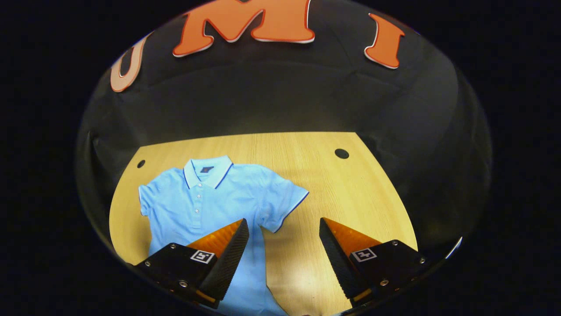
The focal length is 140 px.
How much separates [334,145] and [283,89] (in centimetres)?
27.0

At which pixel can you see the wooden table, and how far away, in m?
(351, 192), 0.326 m

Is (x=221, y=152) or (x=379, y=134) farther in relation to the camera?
(x=379, y=134)

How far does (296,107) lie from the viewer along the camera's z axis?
0.41m

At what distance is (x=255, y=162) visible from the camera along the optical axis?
401 mm

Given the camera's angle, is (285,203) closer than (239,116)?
Yes

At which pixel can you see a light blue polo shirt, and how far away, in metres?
[205,206], 0.285 metres

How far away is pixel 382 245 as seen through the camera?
6.2 centimetres

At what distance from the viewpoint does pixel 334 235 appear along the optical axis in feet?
0.33

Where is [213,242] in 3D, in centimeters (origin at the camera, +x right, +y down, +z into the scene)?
(-5.7, 7.6, 8.8)

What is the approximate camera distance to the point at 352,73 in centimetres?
28.8

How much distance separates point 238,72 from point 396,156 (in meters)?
0.70

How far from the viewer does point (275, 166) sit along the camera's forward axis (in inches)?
15.33

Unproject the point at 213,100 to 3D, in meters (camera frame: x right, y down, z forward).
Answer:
(-0.200, -0.205, 0.344)

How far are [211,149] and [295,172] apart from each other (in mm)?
299

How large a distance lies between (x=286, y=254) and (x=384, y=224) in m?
0.25

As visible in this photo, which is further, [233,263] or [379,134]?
[379,134]

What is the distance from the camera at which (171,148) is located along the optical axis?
44.6 cm

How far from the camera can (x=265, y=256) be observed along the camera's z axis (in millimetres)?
215
